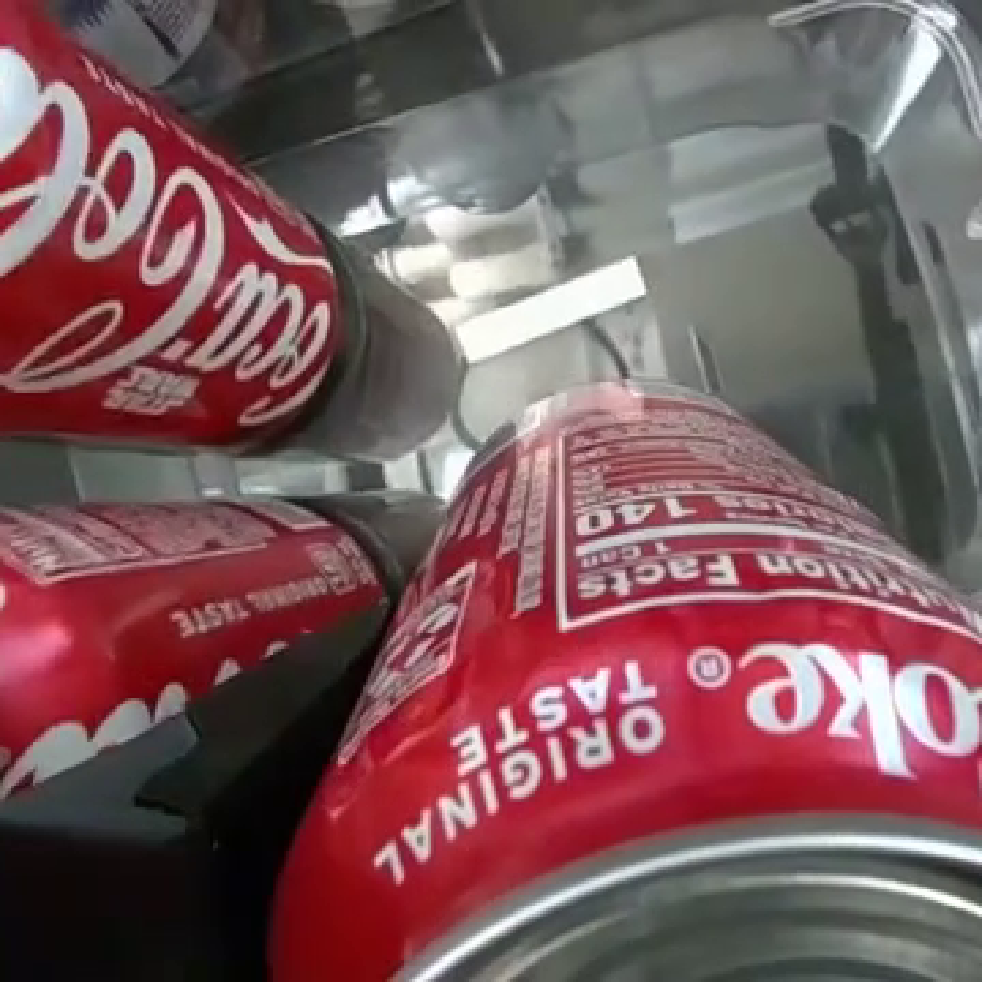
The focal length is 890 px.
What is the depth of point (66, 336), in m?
0.111
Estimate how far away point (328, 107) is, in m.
0.209
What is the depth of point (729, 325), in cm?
20.6
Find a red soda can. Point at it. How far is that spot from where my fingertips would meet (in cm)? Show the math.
Where the fingertips would meet: at (668, 654), depth ≈ 11.0 cm
Red soda can: at (6, 268), depth ≈ 9.8 cm
Ahead = object depth − fingertip depth = 9.8 − 11.0 = -1.2 cm
Right of the fingertips ≈ -7.5 cm
Down from the fingertips ≈ -4.5 cm
Distance = √(ahead² + right² + down²) = √((-1.2)² + (-7.5)² + (-4.5)²) = 8.8 cm
